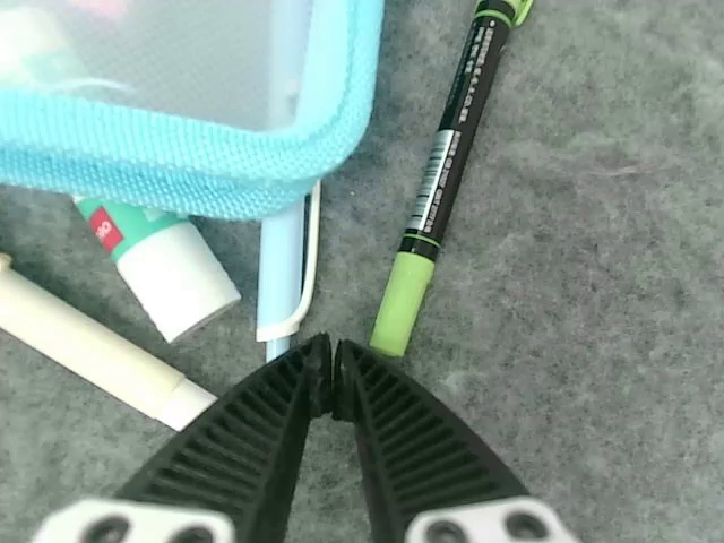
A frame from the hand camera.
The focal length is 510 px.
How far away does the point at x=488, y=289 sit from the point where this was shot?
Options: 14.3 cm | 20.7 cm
14.3 cm

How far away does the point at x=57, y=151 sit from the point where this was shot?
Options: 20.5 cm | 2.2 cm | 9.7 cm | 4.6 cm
9.7 cm

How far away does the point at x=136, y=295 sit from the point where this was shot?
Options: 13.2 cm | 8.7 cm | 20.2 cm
13.2 cm

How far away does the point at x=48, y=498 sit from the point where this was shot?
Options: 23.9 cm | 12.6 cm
12.6 cm

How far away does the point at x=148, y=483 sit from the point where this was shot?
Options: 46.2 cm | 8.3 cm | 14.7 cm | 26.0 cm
8.3 cm

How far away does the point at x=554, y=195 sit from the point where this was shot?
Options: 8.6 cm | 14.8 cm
14.8 cm

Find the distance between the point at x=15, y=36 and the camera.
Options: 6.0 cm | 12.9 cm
12.9 cm

